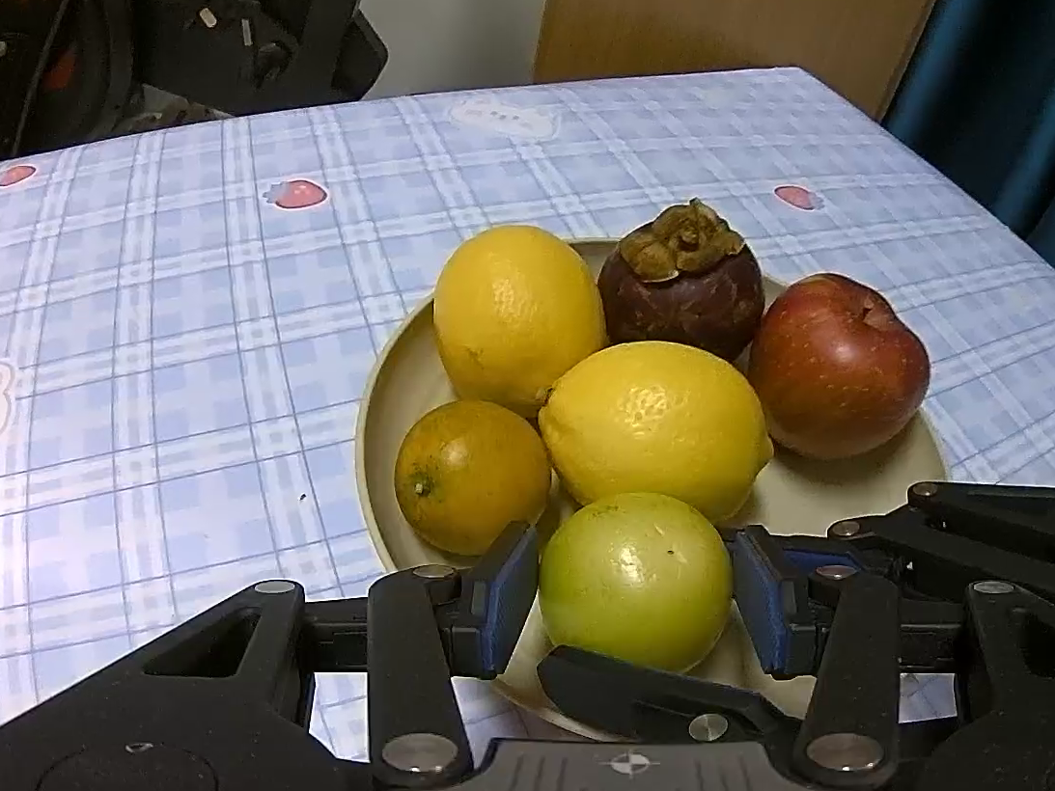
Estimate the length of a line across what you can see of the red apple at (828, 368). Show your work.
True size ~ 6.0 cm
Edge pixels: (768, 309), (896, 436)
Apparent size = sqrt((896 - 768)**2 + (436 - 309)**2) = 180 px
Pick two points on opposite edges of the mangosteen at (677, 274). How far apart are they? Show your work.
True size ~ 5.6 cm
Edge pixels: (604, 263), (764, 289)
Apparent size = sqrt((764 - 604)**2 + (289 - 263)**2) = 162 px
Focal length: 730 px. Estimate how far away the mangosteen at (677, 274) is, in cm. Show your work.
Depth = focal length * true size / apparent size = 730 * 5.6 / 162 = 25.2 cm
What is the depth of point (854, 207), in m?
0.410
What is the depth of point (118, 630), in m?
0.158
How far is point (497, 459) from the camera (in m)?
0.184
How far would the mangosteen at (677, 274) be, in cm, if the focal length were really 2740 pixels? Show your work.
Depth = focal length * true size / apparent size = 2740 * 5.6 / 162 = 94.7 cm
